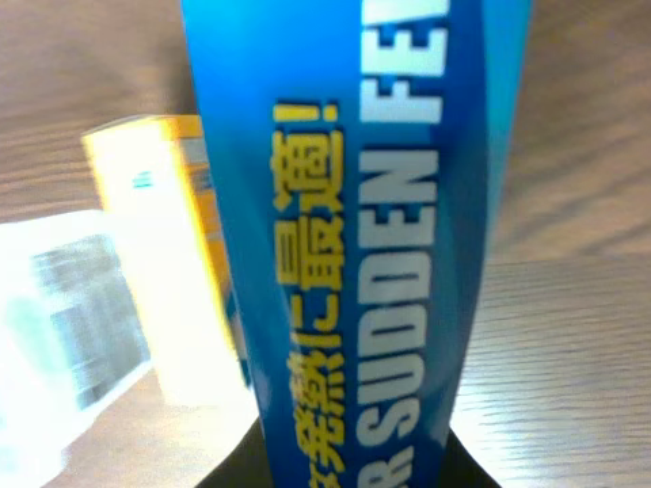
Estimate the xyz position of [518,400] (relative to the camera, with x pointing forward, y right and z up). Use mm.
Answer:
(244, 110, -89)

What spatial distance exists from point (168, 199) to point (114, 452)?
244mm

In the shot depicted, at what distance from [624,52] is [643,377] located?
16.4 centimetres

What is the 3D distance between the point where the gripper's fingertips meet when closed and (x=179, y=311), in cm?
14.9

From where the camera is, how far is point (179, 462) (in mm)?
330

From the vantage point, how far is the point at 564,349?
0.229m

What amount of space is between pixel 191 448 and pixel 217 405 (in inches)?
1.81

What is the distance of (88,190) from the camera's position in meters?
0.288

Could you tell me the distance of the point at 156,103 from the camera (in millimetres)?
259

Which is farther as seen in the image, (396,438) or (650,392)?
(650,392)

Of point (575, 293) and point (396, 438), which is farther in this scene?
point (575, 293)

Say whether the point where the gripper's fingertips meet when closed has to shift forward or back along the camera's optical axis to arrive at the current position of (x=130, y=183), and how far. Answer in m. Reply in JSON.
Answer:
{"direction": "forward", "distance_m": 0.116}

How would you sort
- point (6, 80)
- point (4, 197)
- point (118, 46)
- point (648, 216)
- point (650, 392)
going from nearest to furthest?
point (648, 216)
point (650, 392)
point (118, 46)
point (6, 80)
point (4, 197)

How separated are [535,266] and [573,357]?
56 mm

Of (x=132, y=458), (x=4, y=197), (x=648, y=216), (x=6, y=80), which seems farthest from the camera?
(x=132, y=458)

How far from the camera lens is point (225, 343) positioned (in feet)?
0.720

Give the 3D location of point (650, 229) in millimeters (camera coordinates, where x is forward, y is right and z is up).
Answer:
(203, 157, 7)

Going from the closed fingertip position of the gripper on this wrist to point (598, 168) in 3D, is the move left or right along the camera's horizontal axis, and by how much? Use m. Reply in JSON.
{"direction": "right", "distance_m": 0.126}

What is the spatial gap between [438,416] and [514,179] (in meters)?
0.183

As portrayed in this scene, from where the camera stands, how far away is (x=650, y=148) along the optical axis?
194 millimetres

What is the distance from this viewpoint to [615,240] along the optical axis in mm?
209

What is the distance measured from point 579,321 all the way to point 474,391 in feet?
0.231

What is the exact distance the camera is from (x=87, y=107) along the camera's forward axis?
27.2 centimetres

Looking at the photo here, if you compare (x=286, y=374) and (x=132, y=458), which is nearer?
(x=286, y=374)

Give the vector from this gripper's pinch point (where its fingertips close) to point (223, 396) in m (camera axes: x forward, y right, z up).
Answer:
(0.132, -0.057, -0.043)

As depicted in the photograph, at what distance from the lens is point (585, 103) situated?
19.7 cm

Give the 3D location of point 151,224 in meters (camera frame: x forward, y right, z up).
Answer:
(0.213, -0.082, 0.009)
